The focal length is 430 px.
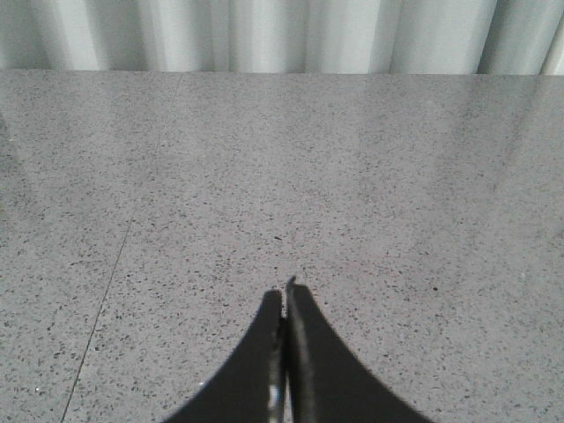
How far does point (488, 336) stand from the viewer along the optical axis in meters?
0.292

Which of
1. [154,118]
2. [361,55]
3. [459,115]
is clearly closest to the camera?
[154,118]

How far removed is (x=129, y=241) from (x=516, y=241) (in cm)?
32.0

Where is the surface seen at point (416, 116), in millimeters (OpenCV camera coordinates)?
(171, -106, 544)

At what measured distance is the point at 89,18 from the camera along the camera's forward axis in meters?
0.576

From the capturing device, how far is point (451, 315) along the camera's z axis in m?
0.304

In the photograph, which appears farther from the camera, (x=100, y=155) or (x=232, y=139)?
(x=232, y=139)

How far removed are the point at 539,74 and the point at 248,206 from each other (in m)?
0.554

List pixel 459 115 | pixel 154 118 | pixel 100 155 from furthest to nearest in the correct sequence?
pixel 459 115
pixel 154 118
pixel 100 155

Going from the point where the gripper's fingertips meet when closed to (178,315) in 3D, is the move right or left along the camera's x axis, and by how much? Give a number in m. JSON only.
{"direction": "left", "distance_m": 0.071}

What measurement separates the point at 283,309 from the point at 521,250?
0.258 m

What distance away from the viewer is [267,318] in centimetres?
9.5

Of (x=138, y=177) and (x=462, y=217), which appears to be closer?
(x=462, y=217)

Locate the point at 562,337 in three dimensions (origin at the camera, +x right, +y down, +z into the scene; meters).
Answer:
(0.190, 0.091, 0.293)

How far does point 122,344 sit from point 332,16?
0.513 m

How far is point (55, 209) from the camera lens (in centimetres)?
38.0

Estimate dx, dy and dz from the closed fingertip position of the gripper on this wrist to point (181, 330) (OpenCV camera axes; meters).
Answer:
(-0.068, 0.053, 0.170)

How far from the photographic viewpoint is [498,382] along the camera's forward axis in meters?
0.266

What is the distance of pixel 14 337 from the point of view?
279 millimetres

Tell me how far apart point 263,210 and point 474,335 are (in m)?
0.192

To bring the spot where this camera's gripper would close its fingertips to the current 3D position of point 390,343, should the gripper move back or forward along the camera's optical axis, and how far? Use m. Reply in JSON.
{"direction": "forward", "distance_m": 0.168}

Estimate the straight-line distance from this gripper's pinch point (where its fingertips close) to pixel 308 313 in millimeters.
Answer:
21

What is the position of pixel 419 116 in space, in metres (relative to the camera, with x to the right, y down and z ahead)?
(0.176, -0.106, 0.545)

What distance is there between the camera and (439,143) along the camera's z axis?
0.494 m

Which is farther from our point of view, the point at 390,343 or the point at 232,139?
the point at 232,139

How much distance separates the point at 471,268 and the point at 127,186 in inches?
12.12

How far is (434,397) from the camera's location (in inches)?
10.10
